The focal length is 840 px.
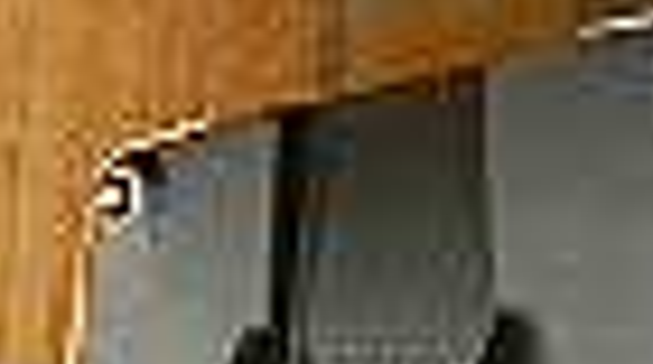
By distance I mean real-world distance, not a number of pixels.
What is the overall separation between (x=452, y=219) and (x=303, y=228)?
135mm

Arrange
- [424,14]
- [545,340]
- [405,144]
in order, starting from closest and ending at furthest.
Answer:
[545,340]
[405,144]
[424,14]

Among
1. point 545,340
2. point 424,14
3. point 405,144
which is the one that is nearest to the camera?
point 545,340

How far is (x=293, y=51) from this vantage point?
1.047 m

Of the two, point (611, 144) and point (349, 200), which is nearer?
point (611, 144)

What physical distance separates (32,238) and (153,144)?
1.998ft

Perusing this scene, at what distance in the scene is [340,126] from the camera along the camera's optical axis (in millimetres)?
714

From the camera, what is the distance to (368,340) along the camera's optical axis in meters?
0.630

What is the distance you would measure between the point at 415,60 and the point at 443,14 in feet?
0.200

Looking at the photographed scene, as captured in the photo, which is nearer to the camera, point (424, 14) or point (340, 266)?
point (340, 266)

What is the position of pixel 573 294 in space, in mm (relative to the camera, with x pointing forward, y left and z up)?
(512, -151, -68)

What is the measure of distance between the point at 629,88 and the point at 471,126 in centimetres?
14.0

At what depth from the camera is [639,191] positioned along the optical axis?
0.502m

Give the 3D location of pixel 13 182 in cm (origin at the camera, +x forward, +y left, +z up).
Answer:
(135.7, 48.3, 0.3)

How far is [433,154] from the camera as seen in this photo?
2.114 feet

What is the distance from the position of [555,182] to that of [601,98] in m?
0.062

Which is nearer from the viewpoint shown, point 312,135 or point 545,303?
point 545,303

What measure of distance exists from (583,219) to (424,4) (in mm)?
476

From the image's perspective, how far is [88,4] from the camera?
51.19 inches

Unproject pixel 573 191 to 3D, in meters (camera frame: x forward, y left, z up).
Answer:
(0.526, -0.156, -0.006)

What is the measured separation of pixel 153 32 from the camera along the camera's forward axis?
47.50 inches

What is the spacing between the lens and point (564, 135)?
53.7 centimetres

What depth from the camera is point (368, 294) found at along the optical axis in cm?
64.2
